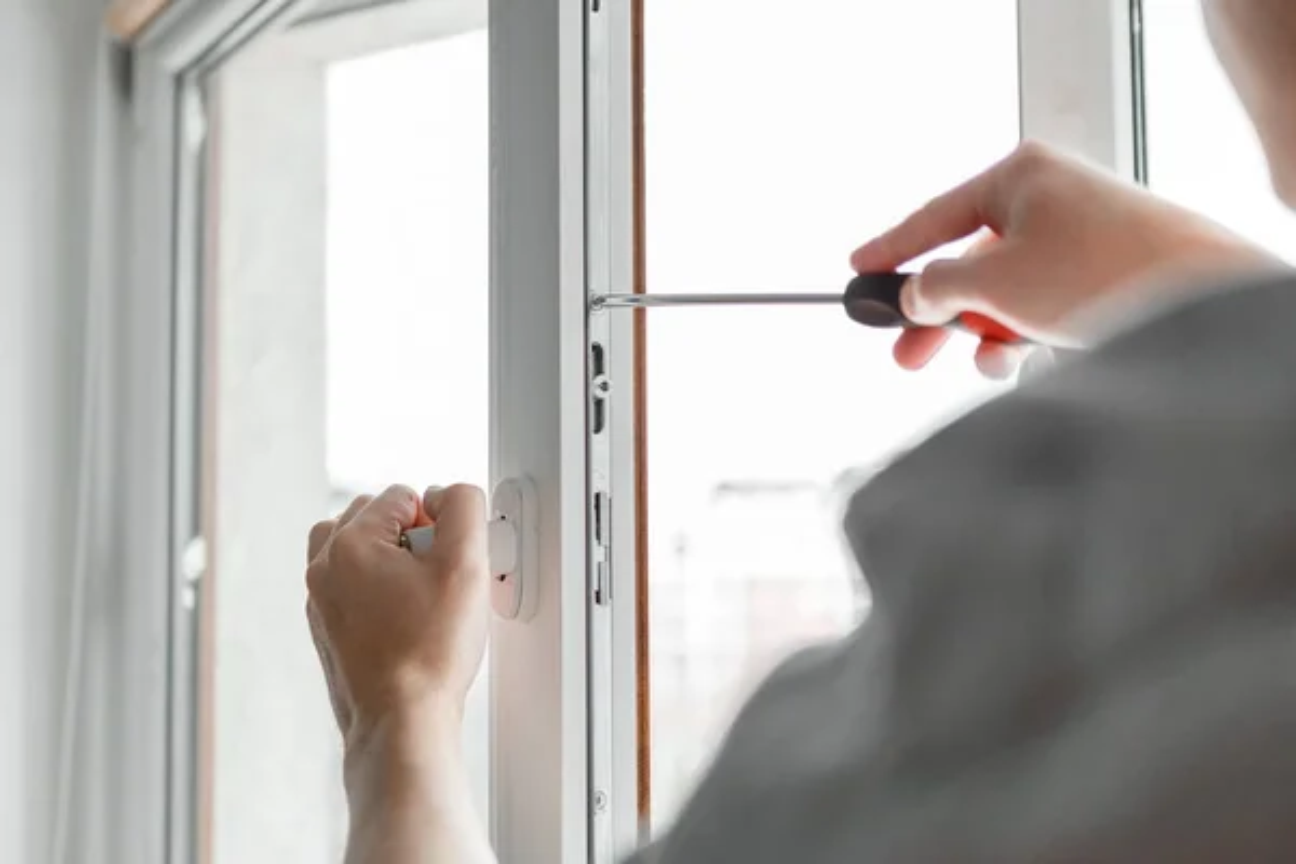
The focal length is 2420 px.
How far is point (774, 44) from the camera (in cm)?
122.6
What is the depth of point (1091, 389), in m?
0.593
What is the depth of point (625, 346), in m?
1.223
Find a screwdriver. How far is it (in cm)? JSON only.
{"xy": [858, 303], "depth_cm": 107.8}
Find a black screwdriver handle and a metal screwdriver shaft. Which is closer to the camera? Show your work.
Black screwdriver handle: at (888, 312), depth ≈ 107.5 cm
Metal screwdriver shaft: at (711, 301), depth ≈ 119.5 cm
Compare the depths: 107.5 < 119.5
Closer: black screwdriver handle
